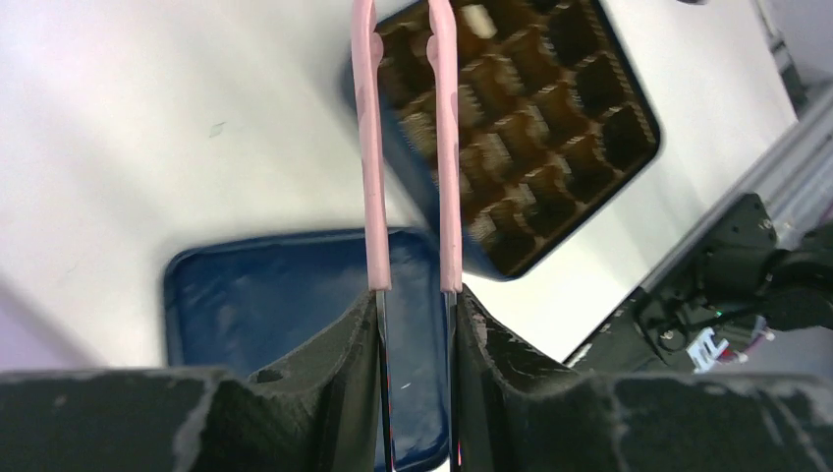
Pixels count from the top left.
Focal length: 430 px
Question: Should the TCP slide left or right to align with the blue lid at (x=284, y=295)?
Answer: Left.

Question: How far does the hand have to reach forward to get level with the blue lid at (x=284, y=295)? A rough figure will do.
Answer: Roughly 3 in.

